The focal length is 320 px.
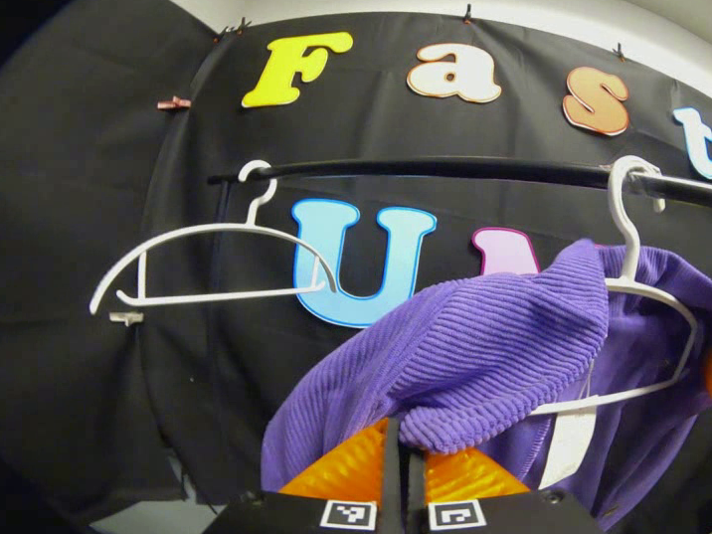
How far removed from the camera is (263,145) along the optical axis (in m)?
0.77

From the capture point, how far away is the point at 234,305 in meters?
0.81

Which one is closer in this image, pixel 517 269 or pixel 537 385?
pixel 537 385

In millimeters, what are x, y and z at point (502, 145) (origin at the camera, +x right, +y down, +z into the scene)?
(330, -324, 630)

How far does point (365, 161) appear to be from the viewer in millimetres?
271

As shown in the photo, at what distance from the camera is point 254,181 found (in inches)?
15.09

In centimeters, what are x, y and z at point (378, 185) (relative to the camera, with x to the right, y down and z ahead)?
(4.7, -21.0, 69.7)

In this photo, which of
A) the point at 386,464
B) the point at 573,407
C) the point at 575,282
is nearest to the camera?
the point at 386,464

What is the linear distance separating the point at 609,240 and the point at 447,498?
2.504 feet

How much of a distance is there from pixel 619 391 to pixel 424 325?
20.1 cm

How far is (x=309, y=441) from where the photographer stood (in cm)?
14.1

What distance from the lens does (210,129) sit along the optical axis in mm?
799

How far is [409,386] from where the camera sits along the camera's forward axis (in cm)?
11.9

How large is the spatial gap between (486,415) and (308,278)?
0.66 m

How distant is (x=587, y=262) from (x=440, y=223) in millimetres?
559

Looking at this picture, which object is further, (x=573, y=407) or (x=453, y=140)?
(x=453, y=140)

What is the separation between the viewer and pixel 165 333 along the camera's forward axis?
0.84 meters

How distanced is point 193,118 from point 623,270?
1098mm

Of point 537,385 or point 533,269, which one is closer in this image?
point 537,385

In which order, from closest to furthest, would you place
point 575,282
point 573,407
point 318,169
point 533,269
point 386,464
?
point 386,464 → point 575,282 → point 573,407 → point 318,169 → point 533,269

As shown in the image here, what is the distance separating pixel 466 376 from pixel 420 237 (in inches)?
22.85

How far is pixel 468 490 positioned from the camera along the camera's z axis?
0.07 metres

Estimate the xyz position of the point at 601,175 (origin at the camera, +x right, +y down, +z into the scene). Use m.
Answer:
(0.154, -0.069, 0.151)
